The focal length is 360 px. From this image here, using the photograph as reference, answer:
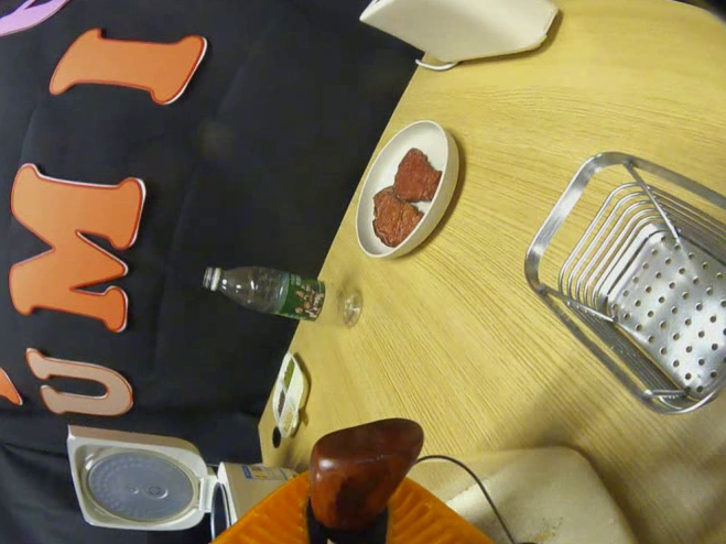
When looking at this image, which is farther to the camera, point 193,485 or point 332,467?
point 193,485

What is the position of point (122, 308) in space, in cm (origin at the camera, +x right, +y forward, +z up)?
(-48.2, 58.9, -7.0)

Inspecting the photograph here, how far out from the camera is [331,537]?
3.09 inches

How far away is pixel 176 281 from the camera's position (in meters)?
0.614

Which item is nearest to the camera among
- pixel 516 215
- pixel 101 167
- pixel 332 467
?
pixel 332 467

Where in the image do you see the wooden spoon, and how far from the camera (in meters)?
(356,469), 0.074 meters

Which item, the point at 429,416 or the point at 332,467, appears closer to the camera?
the point at 332,467

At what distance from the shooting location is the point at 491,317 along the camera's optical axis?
28.3 centimetres

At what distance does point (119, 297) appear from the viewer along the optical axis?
0.578m

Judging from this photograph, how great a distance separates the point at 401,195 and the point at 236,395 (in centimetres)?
67.2

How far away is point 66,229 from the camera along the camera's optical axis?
479 mm

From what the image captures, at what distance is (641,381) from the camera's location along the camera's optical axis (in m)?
0.148

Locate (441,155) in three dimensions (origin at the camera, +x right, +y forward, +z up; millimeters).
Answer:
(95, 400, 161)

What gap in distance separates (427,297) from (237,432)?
2.477 feet

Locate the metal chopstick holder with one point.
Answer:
(659, 279)

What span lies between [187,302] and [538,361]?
63.1cm

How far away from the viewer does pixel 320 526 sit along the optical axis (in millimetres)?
78

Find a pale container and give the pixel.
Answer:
[550,515]

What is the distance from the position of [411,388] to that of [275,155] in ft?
1.572

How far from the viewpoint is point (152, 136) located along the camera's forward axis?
0.484 meters
